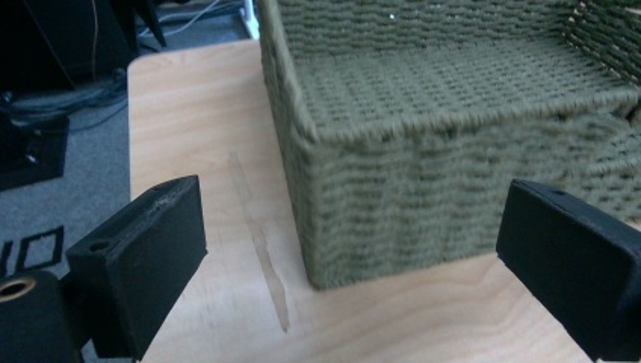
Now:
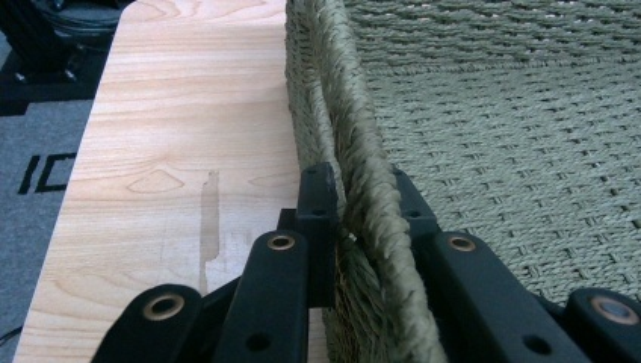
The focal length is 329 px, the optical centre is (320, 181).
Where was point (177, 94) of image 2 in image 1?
[190, 112]
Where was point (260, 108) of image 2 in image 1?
[252, 110]
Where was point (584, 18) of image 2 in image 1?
[452, 15]
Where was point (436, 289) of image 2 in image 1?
on the gripper
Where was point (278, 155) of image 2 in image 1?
[274, 134]
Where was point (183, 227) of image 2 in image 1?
[223, 186]
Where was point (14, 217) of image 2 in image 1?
out of view
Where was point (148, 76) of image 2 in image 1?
[164, 105]
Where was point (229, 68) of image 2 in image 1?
[221, 91]
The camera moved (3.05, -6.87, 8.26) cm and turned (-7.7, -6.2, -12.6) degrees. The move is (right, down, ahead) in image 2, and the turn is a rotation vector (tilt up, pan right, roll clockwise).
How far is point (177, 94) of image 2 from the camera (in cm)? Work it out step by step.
Match in image 1: (190, 112)
Lens distortion: small
Without the rotation = (190, 112) rotated by (7.7, 6.2, 12.6) degrees = (248, 44)
Parallax in x = 248 - 177 = 71 px
Pixels from centre = 248 - 320 = -72 px
Depth = (focal length * move right - pixels from centre * move ahead) / parallax = (329 * 3.05 - (-72) * 8.26) / 71 = (1003.45 - (-594.72)) / 71 = 1598.17 / 71 = 22.5 cm
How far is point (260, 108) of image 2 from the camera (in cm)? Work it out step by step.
Match in image 1: (252, 110)
Lens distortion: small
Without the rotation = (252, 110) rotated by (7.7, 6.2, 12.6) degrees = (309, 54)
Parallax in y = 54 - 108 = -54 px
Pixels from centre = 54 - 181 = -127 px
Depth = (focal length * move down - pixels from centre * move ahead) / parallax = (329 * (-6.87) - (-127) * 8.26) / (-54) = (-2260.23 - (-1049.02)) / (-54) = -1211.21 / (-54) = 22.4 cm
